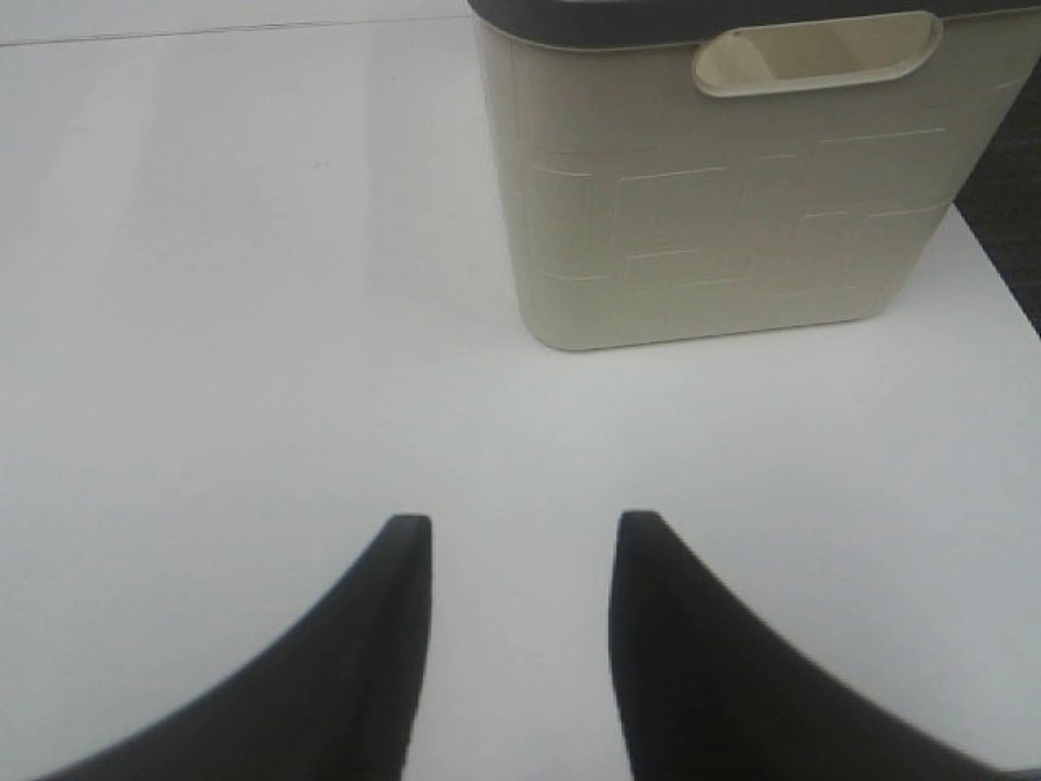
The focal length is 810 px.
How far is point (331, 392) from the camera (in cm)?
43.3
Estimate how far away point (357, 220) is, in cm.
51.6
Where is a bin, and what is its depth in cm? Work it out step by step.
Pixel: (718, 212)
Opposite edges: (498, 175), (968, 175)
Span in the image = 968 - 498 = 470 px
Actual span ≈ 20.5 cm
Depth = focal length * actual span / span in the image = 810 * 20.5 / 470 = 35.3 cm
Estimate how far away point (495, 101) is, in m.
0.330
